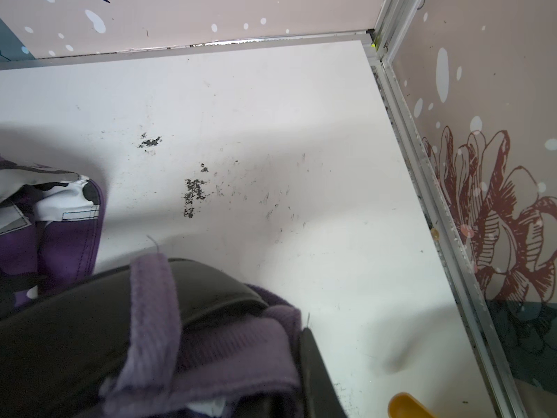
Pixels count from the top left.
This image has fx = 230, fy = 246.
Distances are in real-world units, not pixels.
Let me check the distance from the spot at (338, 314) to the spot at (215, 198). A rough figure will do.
Looks like 190 mm.
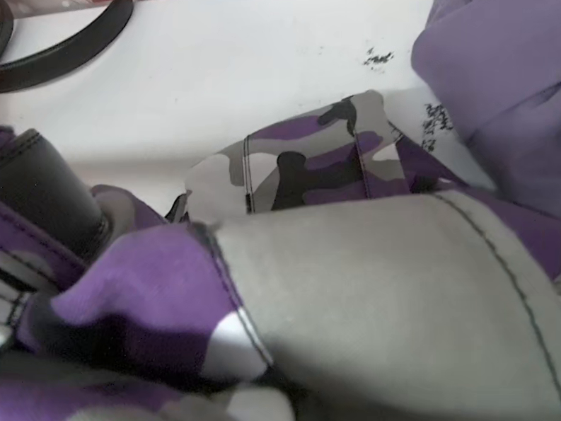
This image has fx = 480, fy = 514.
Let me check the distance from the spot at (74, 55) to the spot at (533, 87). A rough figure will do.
Looks like 489 mm.
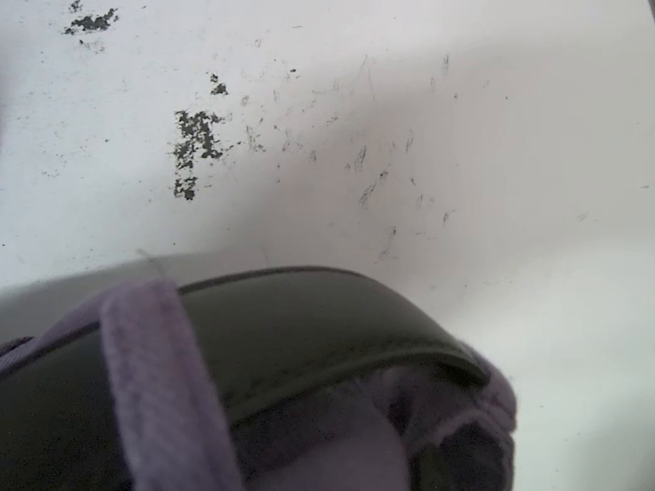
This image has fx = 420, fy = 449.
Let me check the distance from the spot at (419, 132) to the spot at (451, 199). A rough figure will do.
Looks like 41 mm.
